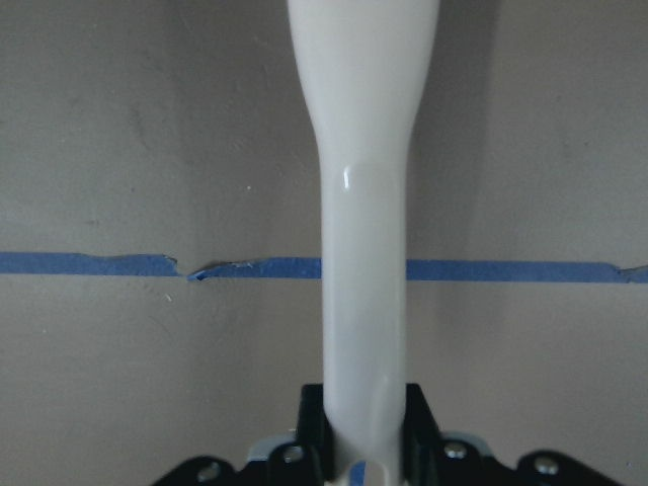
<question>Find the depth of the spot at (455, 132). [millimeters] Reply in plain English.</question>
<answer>Depth: 178 millimeters.</answer>
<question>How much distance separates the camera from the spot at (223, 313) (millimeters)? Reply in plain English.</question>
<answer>It's about 206 millimeters away.</answer>
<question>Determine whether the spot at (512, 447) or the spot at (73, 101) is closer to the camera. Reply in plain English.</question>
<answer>Pretty sure it's the spot at (73, 101).</answer>
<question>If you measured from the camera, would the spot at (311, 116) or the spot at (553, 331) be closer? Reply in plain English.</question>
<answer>The spot at (311, 116) sits closer.</answer>
